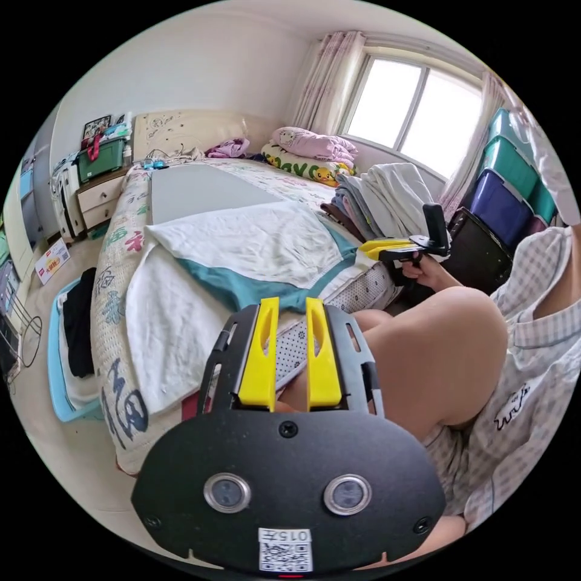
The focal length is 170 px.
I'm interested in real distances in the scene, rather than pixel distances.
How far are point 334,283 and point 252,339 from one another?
0.795ft

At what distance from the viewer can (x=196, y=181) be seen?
63.0 centimetres

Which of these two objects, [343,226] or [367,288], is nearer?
[367,288]

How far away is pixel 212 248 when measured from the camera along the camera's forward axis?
10.85 inches

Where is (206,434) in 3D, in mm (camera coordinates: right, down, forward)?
(-29, 46, 41)

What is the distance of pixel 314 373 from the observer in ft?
0.230

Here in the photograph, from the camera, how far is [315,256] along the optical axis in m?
0.338

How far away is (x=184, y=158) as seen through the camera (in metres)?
1.052

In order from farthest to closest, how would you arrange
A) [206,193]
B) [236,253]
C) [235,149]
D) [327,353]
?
[235,149]
[206,193]
[236,253]
[327,353]

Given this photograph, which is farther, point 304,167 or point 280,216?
point 304,167

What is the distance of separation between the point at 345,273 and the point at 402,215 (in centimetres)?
33.7

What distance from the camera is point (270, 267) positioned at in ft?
0.928

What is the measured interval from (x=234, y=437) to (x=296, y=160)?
5.834 ft

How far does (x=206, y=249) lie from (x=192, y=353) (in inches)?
7.30

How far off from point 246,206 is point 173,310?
423 millimetres

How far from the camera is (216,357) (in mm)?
77

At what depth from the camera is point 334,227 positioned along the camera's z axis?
53.2 cm

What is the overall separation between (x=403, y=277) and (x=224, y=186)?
2.537 feet

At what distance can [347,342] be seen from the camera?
84 mm

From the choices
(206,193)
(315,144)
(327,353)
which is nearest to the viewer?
(327,353)

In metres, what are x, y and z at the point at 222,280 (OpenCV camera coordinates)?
(-0.102, -0.022, 0.235)

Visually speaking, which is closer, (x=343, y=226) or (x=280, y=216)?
(x=280, y=216)

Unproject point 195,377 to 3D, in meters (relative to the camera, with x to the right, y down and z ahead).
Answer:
(-0.102, 0.086, 0.149)
